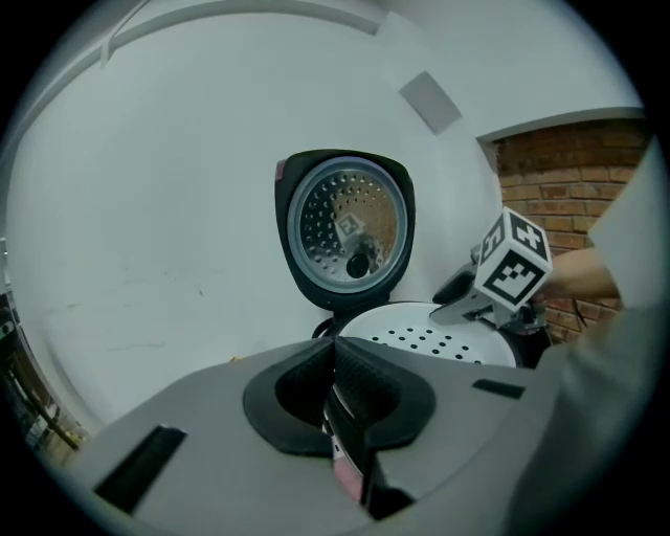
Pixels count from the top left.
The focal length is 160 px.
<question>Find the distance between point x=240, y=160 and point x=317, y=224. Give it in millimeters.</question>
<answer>249 mm</answer>
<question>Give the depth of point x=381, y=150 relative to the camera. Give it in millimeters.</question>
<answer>407 mm</answer>
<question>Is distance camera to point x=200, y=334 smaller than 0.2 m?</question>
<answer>Nope</answer>
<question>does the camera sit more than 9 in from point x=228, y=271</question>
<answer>Yep</answer>
